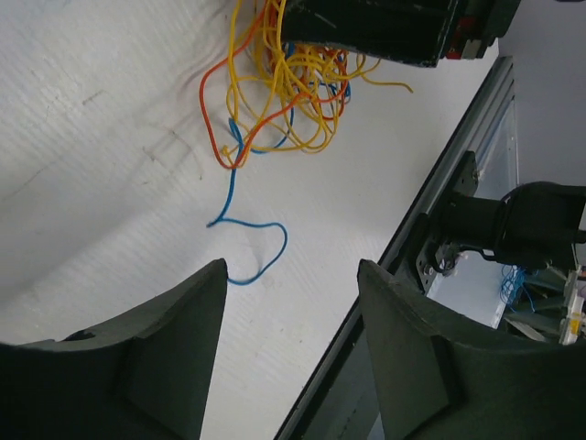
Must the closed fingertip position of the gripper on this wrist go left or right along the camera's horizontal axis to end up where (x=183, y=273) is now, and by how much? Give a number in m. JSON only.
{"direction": "left", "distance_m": 0.061}

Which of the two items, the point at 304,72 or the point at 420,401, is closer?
the point at 420,401

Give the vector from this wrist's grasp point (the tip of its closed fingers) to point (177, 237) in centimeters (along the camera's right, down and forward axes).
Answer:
(-6.2, -1.1, 4.4)

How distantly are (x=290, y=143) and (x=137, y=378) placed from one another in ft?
0.645

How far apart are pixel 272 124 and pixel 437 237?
0.994 feet

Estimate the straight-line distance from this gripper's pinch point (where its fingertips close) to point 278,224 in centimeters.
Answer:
10.2

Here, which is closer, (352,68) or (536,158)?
(352,68)

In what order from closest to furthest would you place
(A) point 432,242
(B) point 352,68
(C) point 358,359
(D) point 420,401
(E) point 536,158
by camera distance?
1. (D) point 420,401
2. (B) point 352,68
3. (C) point 358,359
4. (A) point 432,242
5. (E) point 536,158

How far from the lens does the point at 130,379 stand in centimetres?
6.3

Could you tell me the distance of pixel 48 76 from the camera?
13.8 centimetres

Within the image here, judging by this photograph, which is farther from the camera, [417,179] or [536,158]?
[536,158]

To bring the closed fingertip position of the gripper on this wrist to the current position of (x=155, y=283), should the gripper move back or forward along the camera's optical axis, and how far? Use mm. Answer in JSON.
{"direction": "forward", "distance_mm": 39}

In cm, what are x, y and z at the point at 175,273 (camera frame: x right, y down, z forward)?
(-6.6, 2.6, 19.6)

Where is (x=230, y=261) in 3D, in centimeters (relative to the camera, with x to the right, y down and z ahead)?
(-4.1, 2.2, 22.4)

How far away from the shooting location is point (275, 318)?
0.266 m

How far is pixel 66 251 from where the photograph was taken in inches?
6.09

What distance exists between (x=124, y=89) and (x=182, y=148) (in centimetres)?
3.8

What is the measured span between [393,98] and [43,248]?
0.292 meters

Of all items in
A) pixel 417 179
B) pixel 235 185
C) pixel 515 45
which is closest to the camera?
pixel 235 185

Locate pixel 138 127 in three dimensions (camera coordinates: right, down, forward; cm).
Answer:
(-7.3, -4.6, 16.7)

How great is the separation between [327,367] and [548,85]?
569 millimetres

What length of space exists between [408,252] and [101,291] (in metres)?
0.325

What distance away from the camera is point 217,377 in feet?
0.771

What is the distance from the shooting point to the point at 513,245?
38.8cm

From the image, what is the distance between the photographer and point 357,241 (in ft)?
1.084

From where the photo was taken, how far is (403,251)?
404 mm

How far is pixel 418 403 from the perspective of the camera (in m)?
0.076
